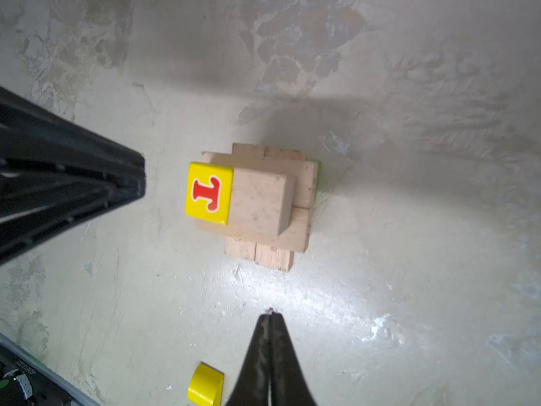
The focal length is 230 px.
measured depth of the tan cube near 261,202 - 12 cm
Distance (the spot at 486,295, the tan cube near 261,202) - 16 cm
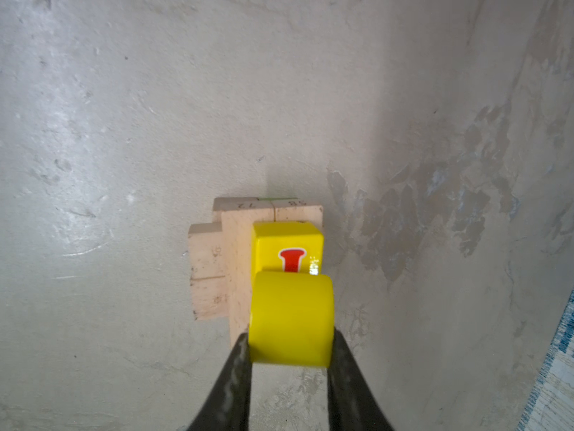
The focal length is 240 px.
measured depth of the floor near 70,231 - 15 cm
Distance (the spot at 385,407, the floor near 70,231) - 33 cm
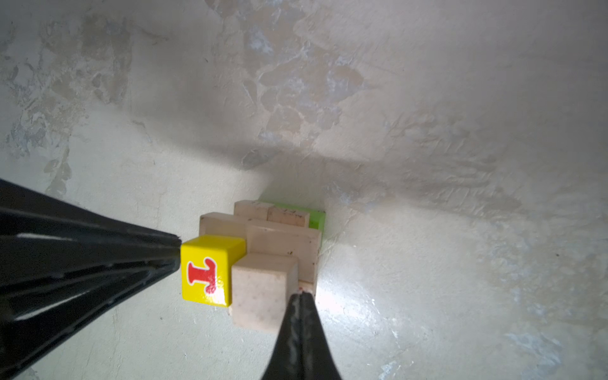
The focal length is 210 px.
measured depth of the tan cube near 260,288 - 10 cm
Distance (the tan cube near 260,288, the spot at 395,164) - 12 cm
